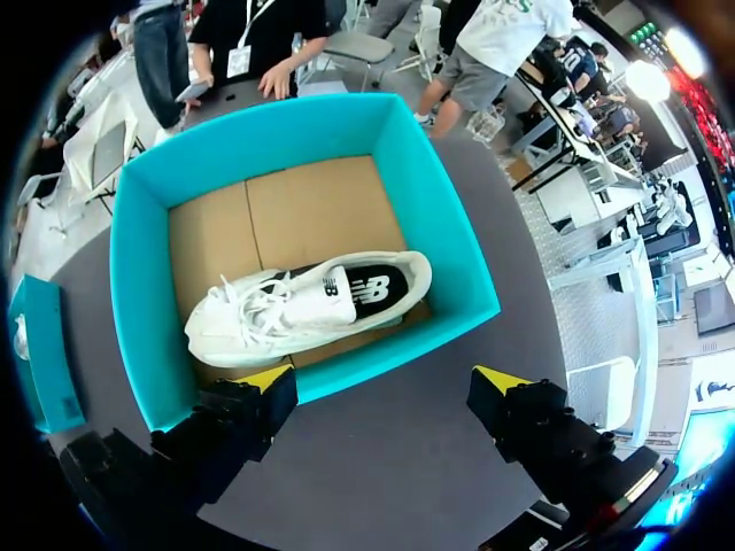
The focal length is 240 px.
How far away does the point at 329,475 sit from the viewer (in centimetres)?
26.6

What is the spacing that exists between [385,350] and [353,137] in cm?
29.6

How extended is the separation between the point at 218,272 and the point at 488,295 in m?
0.334

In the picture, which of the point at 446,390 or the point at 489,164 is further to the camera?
the point at 489,164

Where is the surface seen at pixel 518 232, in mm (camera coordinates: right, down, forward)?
(289, -108, 457)

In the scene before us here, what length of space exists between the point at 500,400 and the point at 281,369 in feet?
0.307

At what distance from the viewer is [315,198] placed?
0.331 metres

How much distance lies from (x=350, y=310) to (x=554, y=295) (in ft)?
6.289

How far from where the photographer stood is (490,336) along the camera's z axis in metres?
0.382

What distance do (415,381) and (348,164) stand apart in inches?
13.82

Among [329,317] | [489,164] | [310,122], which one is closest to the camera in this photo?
[329,317]

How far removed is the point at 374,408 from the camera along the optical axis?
0.307 meters

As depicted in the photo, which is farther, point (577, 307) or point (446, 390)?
point (577, 307)

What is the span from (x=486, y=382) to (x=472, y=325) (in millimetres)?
134

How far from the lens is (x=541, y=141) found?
5.688 ft

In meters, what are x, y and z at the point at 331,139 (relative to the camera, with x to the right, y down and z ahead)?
(-0.076, -0.206, 0.299)

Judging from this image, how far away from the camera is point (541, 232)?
1.646 metres

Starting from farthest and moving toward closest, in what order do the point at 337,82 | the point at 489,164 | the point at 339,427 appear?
the point at 337,82 > the point at 489,164 > the point at 339,427

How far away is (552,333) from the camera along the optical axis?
0.443 metres

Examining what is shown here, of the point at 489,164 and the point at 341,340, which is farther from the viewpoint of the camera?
the point at 489,164

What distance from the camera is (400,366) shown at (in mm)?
328

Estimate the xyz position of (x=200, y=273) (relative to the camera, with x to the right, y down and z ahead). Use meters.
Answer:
(-0.253, -0.012, 0.263)

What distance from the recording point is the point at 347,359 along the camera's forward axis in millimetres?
252
